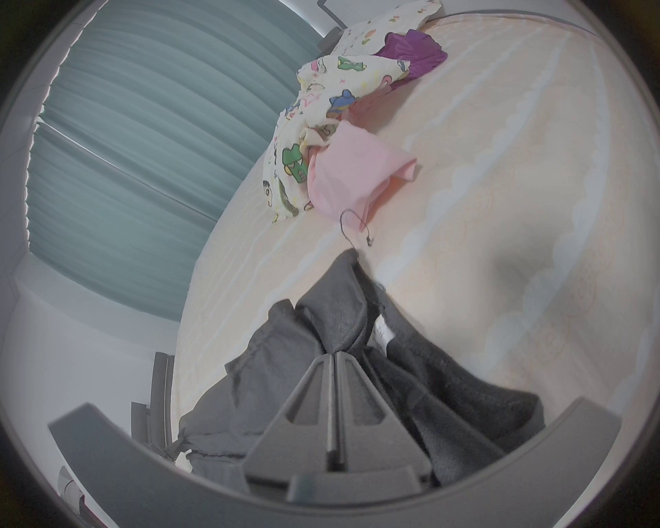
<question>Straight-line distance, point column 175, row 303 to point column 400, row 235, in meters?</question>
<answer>2.568 m.</answer>
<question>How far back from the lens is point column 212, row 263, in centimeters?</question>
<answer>60.6 cm.</answer>
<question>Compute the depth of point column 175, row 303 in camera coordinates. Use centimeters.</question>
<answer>173.1 cm.</answer>
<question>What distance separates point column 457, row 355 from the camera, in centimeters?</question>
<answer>7.2 cm.</answer>
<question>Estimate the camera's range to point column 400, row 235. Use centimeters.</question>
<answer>12.1 cm.</answer>
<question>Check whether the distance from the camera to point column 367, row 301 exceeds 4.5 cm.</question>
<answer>Yes.</answer>
